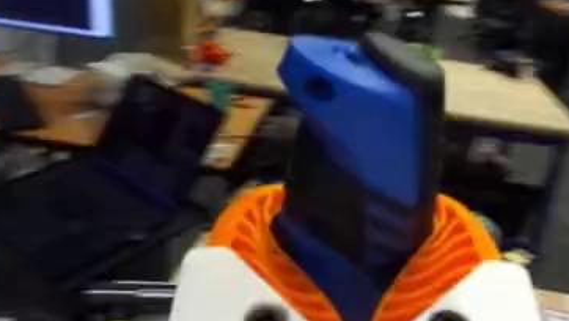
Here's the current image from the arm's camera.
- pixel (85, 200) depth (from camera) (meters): 1.13
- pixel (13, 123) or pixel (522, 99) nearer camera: pixel (13, 123)
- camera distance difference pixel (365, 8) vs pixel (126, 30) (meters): 3.01
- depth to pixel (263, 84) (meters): 2.32
